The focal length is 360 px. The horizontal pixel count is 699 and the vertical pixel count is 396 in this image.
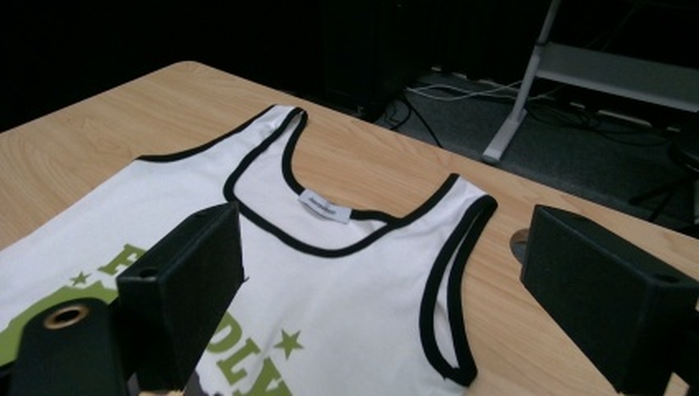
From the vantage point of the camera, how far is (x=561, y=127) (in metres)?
1.714

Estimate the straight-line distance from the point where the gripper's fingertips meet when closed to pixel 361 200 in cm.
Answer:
21.6

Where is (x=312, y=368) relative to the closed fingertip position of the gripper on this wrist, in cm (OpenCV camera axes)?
(-3.1, 9.7, 10.4)

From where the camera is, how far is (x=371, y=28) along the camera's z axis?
4.498ft

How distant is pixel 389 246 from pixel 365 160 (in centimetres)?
12.7

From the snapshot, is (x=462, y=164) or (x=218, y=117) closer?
(x=462, y=164)

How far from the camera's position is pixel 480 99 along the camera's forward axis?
1.913 metres

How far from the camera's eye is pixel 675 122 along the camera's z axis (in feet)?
5.498

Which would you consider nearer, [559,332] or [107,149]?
[559,332]

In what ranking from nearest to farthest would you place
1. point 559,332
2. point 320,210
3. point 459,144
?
point 559,332
point 320,210
point 459,144

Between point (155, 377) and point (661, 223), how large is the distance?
5.363 feet

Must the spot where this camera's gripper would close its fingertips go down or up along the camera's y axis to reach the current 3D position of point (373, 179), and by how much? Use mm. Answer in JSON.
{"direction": "up", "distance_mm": 25}

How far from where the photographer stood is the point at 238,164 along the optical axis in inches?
14.14

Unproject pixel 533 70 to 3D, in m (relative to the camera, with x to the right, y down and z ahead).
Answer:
(0.775, -0.535, 1.497)

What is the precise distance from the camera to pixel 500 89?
1.920 metres

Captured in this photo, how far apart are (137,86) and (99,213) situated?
25.6 cm

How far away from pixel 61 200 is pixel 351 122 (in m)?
0.299

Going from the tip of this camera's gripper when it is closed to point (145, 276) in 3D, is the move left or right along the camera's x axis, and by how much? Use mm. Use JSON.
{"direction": "left", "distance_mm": 45}

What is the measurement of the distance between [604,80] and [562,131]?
307mm

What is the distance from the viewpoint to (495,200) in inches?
12.34

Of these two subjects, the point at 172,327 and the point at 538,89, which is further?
the point at 538,89

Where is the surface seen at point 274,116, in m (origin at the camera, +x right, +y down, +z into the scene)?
(-0.085, -0.093, 0.412)

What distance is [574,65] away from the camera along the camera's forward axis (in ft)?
4.759

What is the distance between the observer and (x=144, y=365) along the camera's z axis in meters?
0.066

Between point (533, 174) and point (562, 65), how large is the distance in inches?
18.41

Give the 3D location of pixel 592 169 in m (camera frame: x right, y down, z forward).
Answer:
(1.019, -0.118, 1.487)

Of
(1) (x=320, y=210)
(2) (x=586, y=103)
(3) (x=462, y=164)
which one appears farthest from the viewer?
(2) (x=586, y=103)
